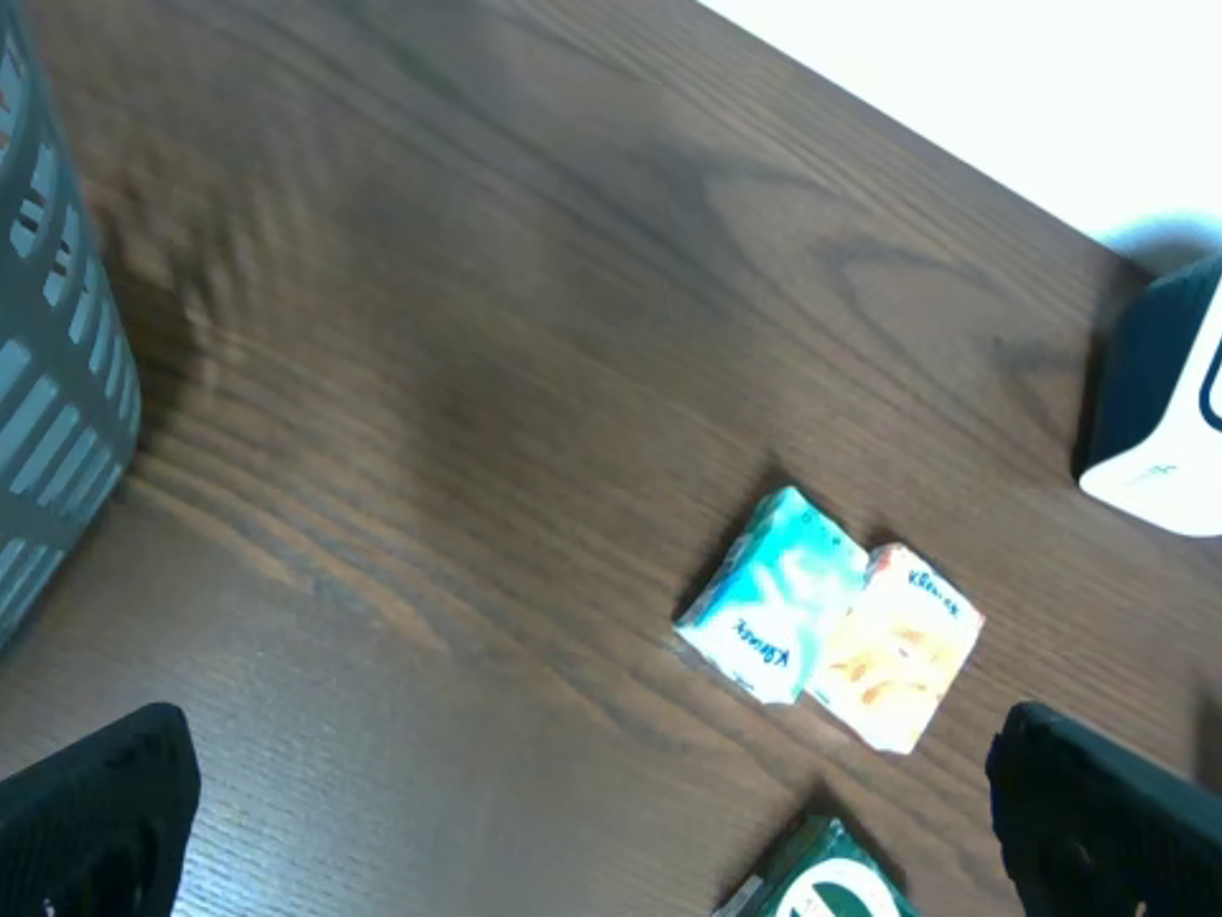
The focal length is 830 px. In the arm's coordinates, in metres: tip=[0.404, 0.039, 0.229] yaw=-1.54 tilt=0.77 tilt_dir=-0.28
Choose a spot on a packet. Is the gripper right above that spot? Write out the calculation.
Packet: pixel (787, 584)
Spot straight below the gripper: (403, 705)
Gap right in the image ≈ 0.146 m
Gap up in the image ≈ 0.049 m
Image right, in the arm's axes = (cos(yaw), sin(yaw)) = (cos(-1.54), sin(-1.54)) = (0.031, -1.000)
Image up, in the arm's axes = (-sin(yaw), cos(yaw)) = (1.000, 0.031)
Move = gap right × image right + gap up × image up = 0.146 × (0.031, -1.000) + 0.049 × (1.000, 0.031) = (0.054, -0.144) m
Target = tip + move = (0.404, 0.039) + (0.054, -0.144) = (0.458, -0.105) m
Length of the move = √(0.054² + (-0.144)²) = 0.154 m
Lined up (within 0.02 m)? 0.154 ≥ 0.02, so no
